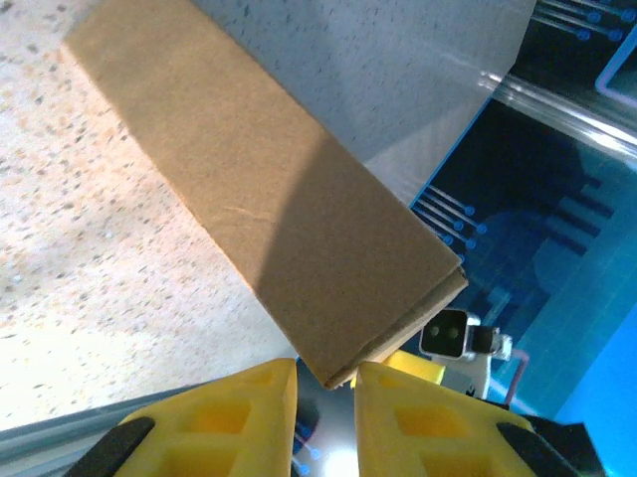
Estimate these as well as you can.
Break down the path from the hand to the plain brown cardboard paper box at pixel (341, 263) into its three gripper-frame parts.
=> 0.2 inches to the right / 0.9 inches up / 0.6 inches forward
